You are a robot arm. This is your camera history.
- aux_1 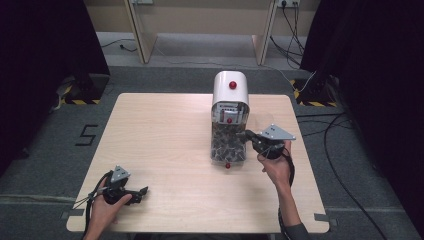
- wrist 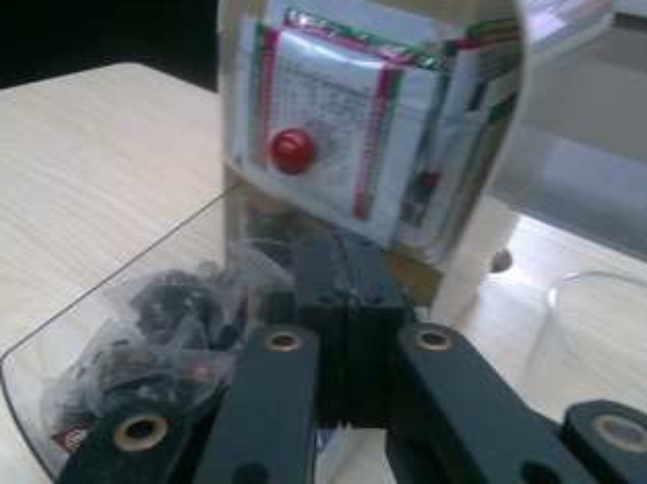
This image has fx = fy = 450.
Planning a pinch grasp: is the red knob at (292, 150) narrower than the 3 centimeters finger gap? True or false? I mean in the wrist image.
True.
